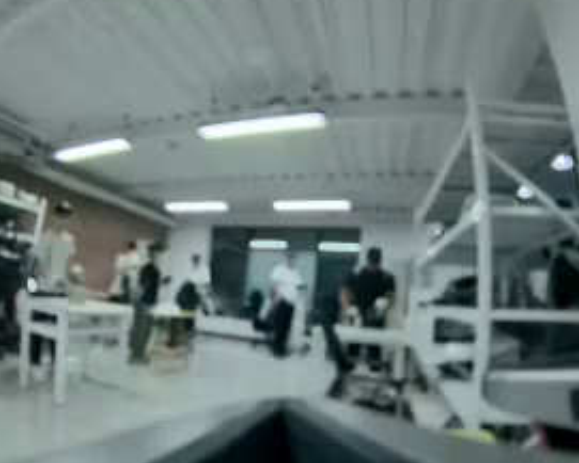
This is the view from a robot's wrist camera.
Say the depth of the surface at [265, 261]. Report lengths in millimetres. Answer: 5666 mm.
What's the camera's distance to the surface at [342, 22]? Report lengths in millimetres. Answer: 2030 mm.
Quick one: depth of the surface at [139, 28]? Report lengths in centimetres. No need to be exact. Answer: 207 cm.
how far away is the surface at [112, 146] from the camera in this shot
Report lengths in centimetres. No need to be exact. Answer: 326 cm.
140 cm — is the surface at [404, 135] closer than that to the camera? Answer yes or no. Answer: No.
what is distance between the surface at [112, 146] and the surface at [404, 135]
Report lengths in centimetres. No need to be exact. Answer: 329 cm.
